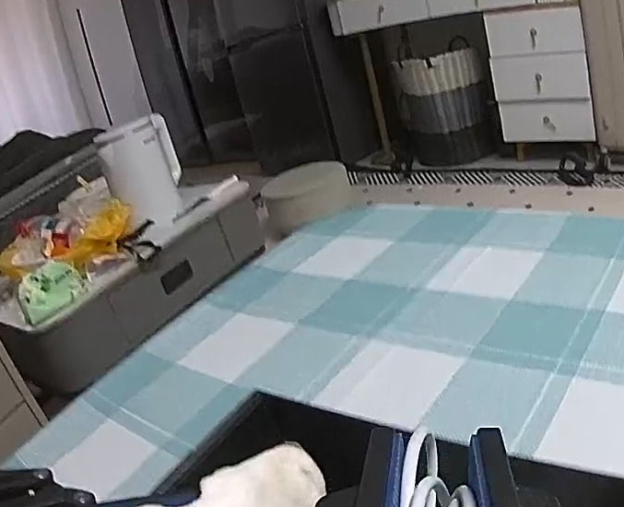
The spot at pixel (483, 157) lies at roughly 2.07 metres from the camera.
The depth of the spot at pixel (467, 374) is 0.33 metres.
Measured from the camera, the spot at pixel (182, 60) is 2.80 metres away.
